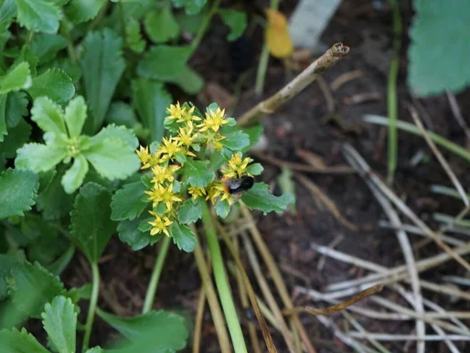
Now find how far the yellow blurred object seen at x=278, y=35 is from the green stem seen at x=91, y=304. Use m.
0.205 m
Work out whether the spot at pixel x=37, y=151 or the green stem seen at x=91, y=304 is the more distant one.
the green stem seen at x=91, y=304
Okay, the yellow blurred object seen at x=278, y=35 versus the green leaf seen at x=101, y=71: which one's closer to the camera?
the green leaf
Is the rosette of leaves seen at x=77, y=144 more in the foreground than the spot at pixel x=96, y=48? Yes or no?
yes
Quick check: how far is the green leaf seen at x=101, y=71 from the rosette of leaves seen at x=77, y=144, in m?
0.111 m
